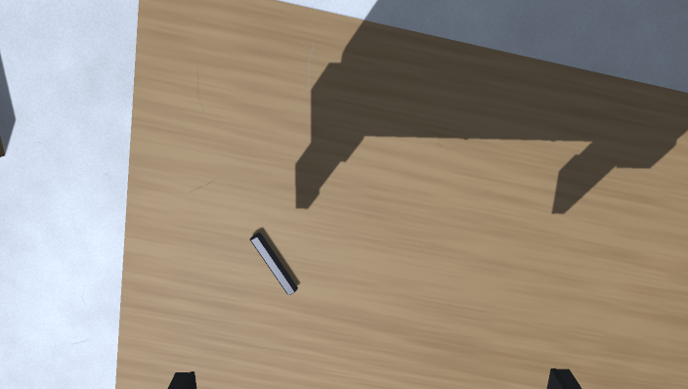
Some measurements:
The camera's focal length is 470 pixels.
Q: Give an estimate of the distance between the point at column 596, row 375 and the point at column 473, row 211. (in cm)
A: 11.0 cm
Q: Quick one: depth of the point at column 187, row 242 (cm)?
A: 20.8 cm
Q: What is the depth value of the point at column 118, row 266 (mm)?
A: 212 mm
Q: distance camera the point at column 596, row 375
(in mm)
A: 226 mm
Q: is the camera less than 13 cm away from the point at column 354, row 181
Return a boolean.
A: False
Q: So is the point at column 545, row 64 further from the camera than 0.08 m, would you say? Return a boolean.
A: True
